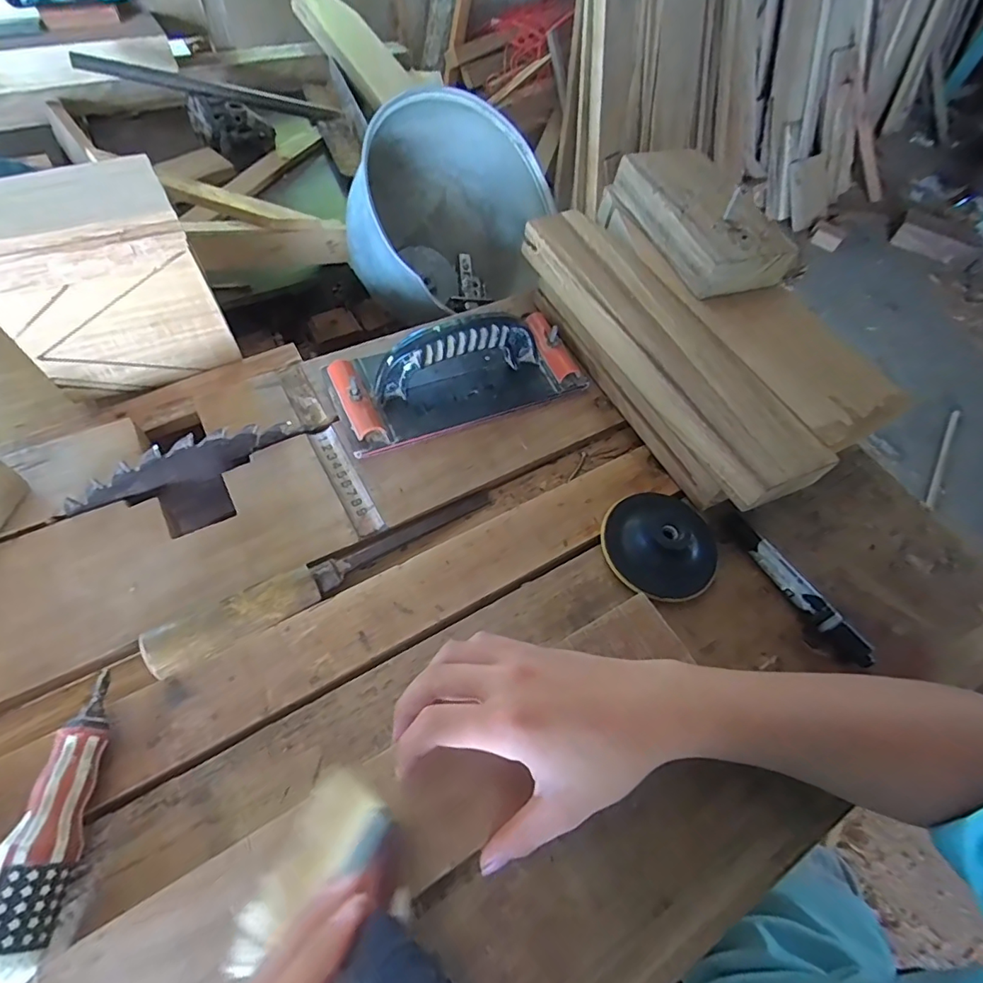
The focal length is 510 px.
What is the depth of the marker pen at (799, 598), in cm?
38.6
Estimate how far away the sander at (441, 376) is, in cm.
43.6
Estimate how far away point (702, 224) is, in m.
0.455
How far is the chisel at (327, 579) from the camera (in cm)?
36.1
